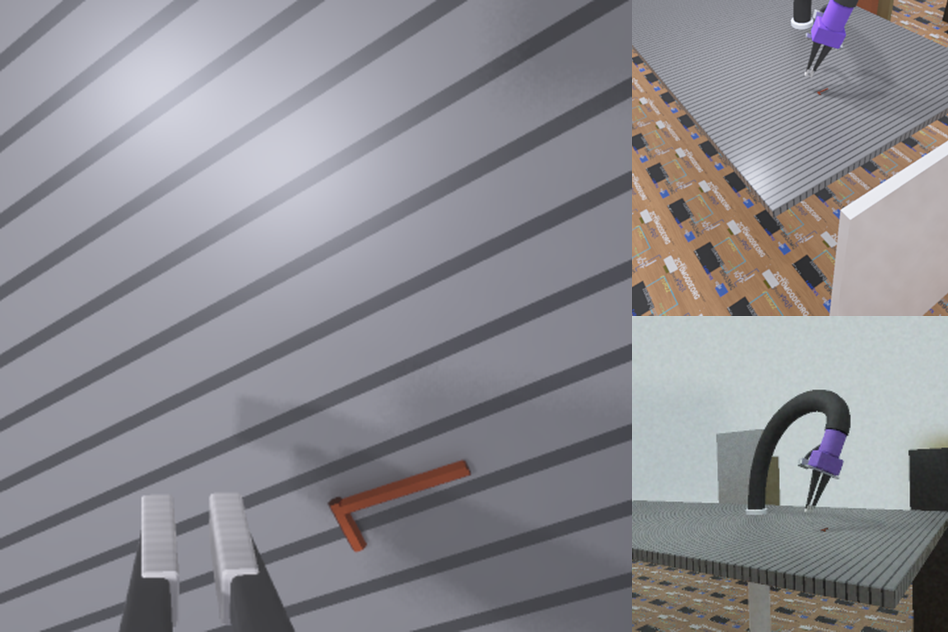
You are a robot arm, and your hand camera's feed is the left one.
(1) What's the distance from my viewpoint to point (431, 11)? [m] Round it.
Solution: 0.17 m
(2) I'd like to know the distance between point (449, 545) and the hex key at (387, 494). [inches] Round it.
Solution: 1 in
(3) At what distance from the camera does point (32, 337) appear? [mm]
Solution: 207 mm
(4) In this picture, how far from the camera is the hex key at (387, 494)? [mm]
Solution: 201 mm
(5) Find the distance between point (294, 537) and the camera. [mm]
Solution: 214 mm
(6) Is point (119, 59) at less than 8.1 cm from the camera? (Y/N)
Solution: N
